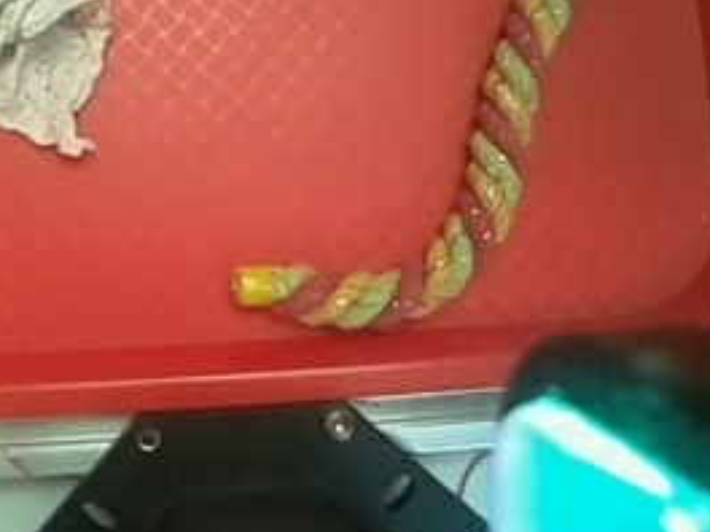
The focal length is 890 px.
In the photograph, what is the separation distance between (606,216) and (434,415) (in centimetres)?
9.0

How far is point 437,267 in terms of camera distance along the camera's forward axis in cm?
29.8

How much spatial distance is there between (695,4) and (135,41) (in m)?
0.198

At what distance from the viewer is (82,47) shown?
0.277 metres

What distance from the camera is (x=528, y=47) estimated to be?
30.7cm

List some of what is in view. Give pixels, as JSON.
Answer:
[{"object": "rope", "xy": [512, 103]}]

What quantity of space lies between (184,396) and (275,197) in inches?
2.82

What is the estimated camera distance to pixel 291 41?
0.298 metres

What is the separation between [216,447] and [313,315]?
5.1cm

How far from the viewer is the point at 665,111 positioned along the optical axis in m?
0.325

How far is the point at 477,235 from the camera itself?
301 millimetres

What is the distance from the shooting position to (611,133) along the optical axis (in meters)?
0.321

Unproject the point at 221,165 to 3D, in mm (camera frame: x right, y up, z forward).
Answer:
(-43, 33, 294)

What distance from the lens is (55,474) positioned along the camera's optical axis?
28.4cm

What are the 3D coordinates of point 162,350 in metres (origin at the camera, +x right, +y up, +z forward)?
(-0.061, -0.028, 0.288)
